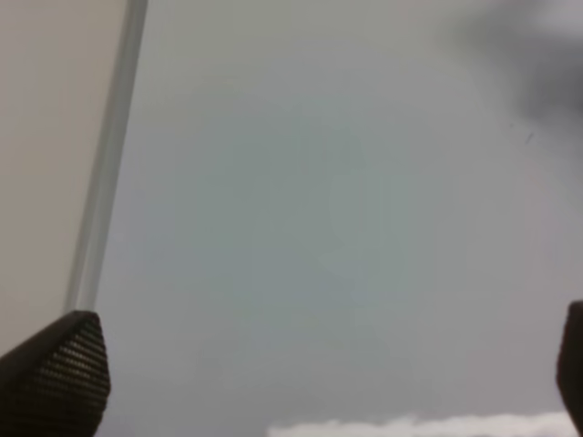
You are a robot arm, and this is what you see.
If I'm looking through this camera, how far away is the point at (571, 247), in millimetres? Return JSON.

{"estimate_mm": 410}

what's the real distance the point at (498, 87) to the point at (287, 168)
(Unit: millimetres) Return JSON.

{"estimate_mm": 185}

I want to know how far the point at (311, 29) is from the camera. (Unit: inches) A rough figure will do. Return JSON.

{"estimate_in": 19}

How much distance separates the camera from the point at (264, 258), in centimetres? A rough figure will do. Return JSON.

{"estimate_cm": 41}

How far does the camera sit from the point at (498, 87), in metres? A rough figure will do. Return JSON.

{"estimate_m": 0.45}

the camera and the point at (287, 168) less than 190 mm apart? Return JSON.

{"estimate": false}

